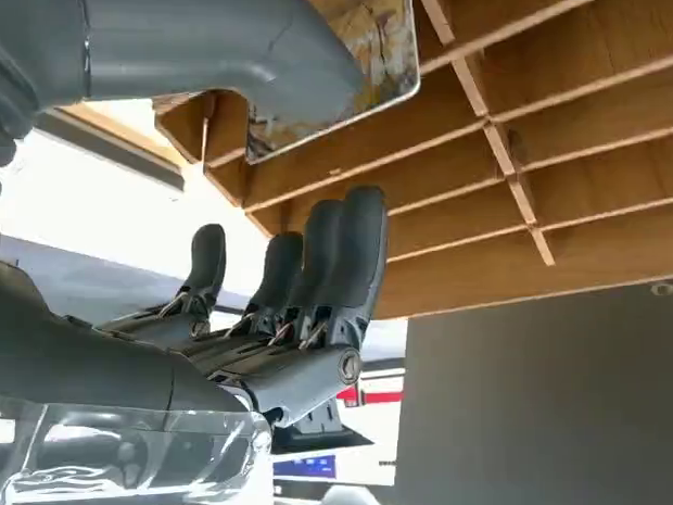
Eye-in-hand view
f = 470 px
Say the depth of the worn picture card seen at (385, 45). [mm]
If something is missing from the image, reply "N/A". Answer: 119 mm
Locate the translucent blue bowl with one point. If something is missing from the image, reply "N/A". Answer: N/A
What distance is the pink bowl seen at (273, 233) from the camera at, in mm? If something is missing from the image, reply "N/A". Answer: N/A
Of pixel (632, 24) and pixel (497, 225), which one is farther from the camera? Answer: pixel (497, 225)
